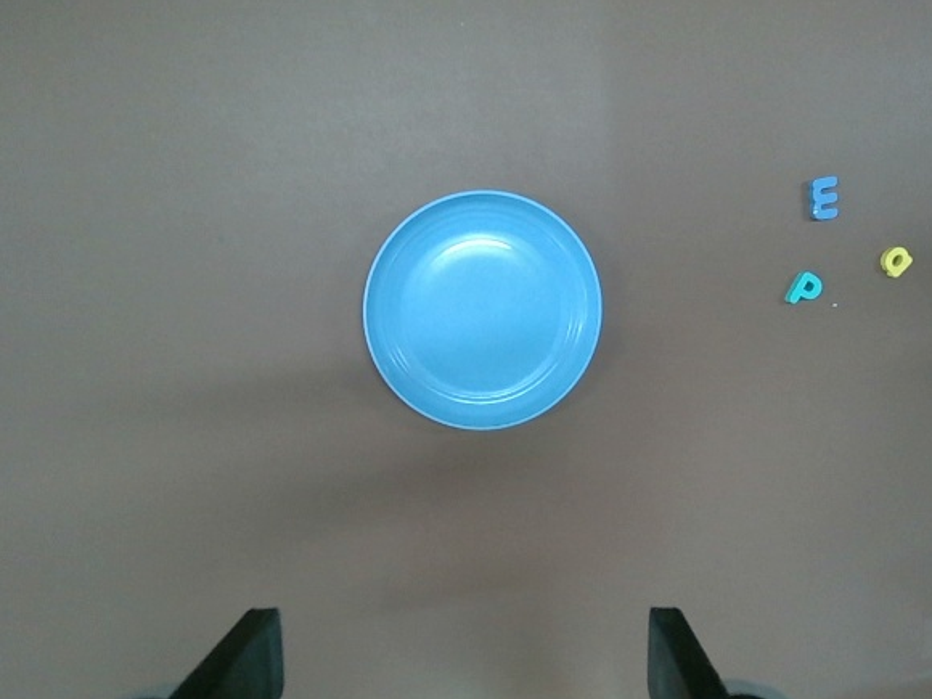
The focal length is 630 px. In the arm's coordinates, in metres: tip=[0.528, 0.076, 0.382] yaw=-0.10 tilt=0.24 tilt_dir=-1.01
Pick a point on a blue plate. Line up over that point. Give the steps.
Blue plate: pixel (481, 307)
Spot straight below the gripper: (427, 340)
Offset right in the image ≈ 0.047 m
Offset up in the image ≈ 0.025 m
Image right, in the arm's axes = (cos(yaw), sin(yaw)) = (cos(-0.10), sin(-0.10)) = (0.995, -0.100)
Image up, in the arm's axes = (-sin(yaw), cos(yaw)) = (0.100, 0.995)
Move = offset right × image right + offset up × image up = 0.047 × (0.995, -0.100) + 0.025 × (0.100, 0.995) = (0.049, 0.020) m
New position = tip + move = (0.528, 0.076) + (0.049, 0.020) = (0.577, 0.096) m
Distance to move = √(0.049² + 0.020²) = 0.053 m
Lined up before moving (within 0.02 m)? 0.053 ≥ 0.02, so no
